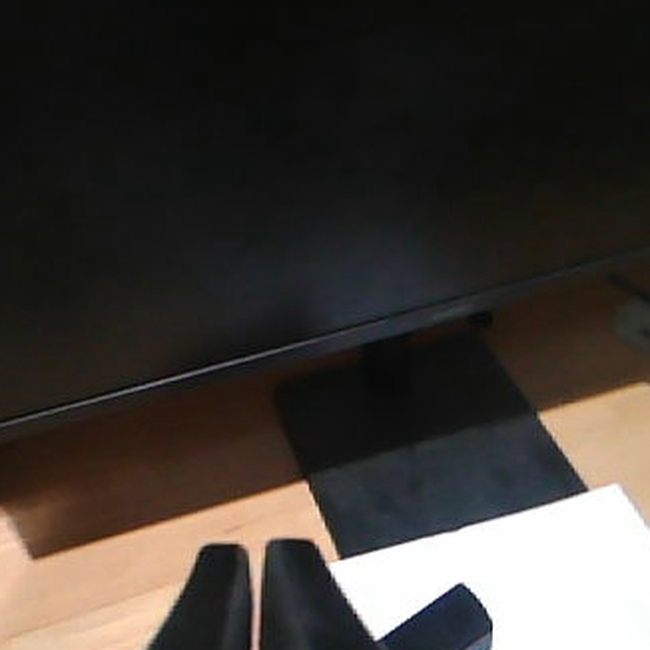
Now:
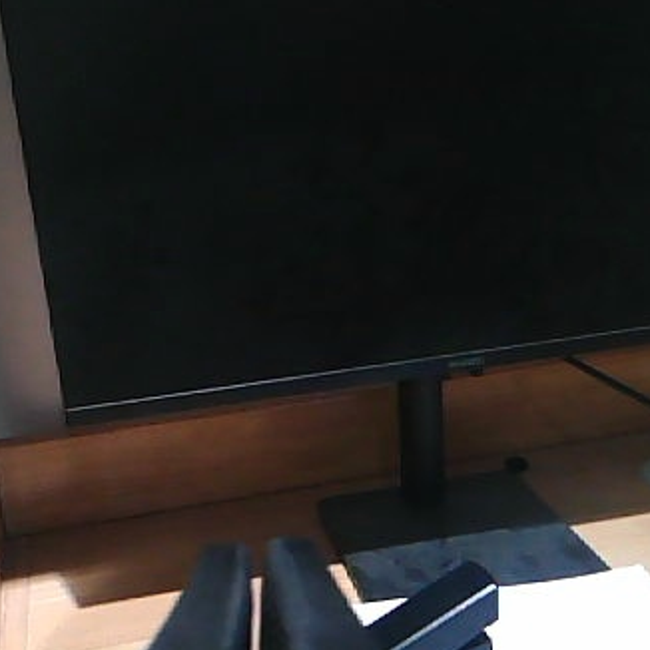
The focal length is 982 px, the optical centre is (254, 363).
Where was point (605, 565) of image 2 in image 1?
[581, 483]
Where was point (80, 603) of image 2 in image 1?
[33, 553]
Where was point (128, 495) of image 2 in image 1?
hidden
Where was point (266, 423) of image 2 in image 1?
hidden
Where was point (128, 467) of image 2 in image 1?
hidden
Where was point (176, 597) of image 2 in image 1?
[135, 536]
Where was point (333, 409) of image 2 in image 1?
hidden
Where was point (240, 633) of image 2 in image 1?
on the gripper
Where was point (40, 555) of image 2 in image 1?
out of view
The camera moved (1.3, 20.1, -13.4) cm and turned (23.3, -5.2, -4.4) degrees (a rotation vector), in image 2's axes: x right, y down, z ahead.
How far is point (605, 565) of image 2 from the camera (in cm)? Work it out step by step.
Same point in image 1: (581, 483)
Lens distortion: small
Corrected for the turn = (581, 483) rotated by (-23.3, 5.2, 4.4) degrees = (717, 987)
Disparity in y = 987 - 565 = 422 px
Pixels from centre = 987 - 363 = 624 px
Depth = (focal length × move down - pixels from centre × move ahead) / disparity = (982 × 20.1 - 624 × (-13.4)) / 422 = (19738.2 - (-8361.6)) / 422 = 28099.8 / 422 = 66.6 cm
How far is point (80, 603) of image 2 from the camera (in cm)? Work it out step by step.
Same point in image 1: (33, 553)
Lens distortion: small
Corrected for the turn = (33, 553) rotated by (-23.3, 5.2, 4.4) degrees = (62, 1004)
Disparity in y = 1004 - 603 = 401 px
Pixels from centre = 1004 - 363 = 641 px
Depth = (focal length × move down - pixels from centre × move ahead) / disparity = (982 × 20.1 - 641 × (-13.4)) / 401 = (19738.2 - (-8589.4)) / 401 = 28327.6 / 401 = 70.6 cm
